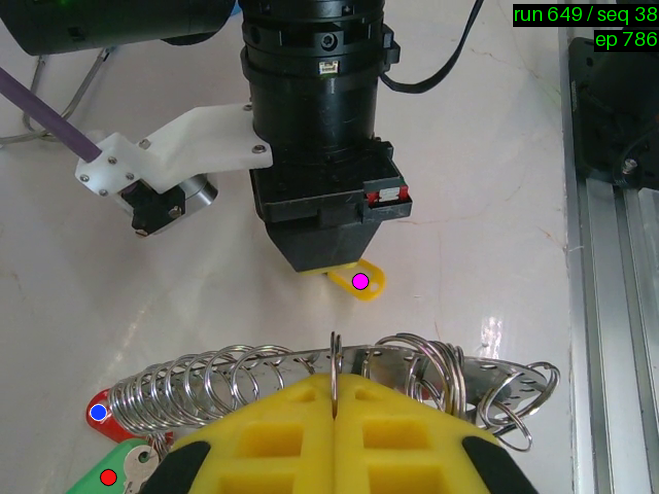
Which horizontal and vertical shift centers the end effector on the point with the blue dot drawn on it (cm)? left: 12.2 and down: 9.5
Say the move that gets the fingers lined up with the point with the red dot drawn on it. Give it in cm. left: 10.9 and down: 11.2
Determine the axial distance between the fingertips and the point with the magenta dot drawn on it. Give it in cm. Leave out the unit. 15.9
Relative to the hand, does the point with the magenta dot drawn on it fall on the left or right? right
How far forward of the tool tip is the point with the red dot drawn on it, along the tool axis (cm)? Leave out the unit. 5.6
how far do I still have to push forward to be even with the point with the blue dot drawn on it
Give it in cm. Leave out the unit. 7.9
